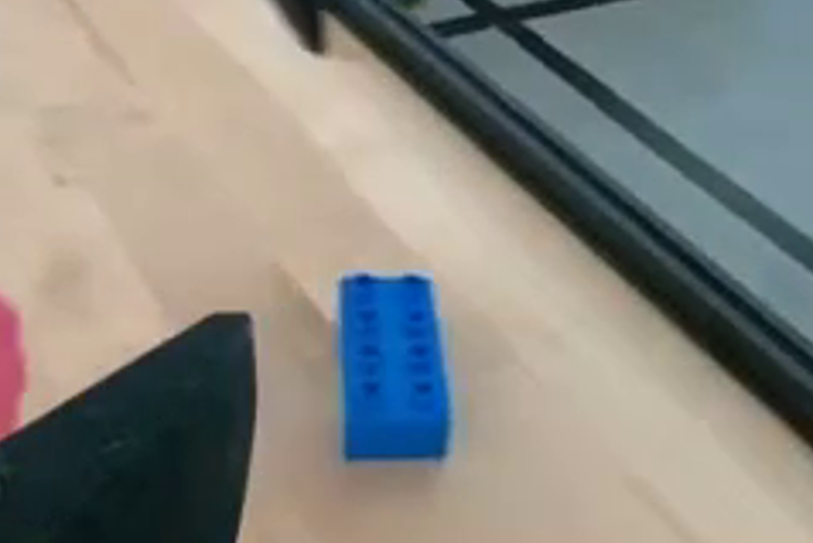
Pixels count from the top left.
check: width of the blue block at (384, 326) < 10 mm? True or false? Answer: false
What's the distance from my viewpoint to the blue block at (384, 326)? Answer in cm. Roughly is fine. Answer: Close to 36 cm.
